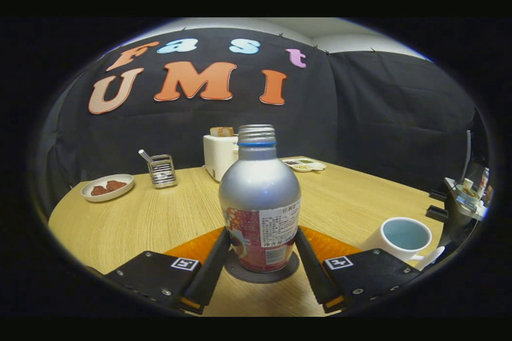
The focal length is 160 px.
Prompt: If a flash went off at the camera, which object would its light reach last, the white toaster or the silver bottle near [259, 188]?
A. the white toaster
B. the silver bottle
Response: A. the white toaster

Prompt: With depth measured from the camera, does `depth(the silver bottle near [259, 188]) < depth(the white toaster)` hold?
A. no
B. yes
Response: B. yes

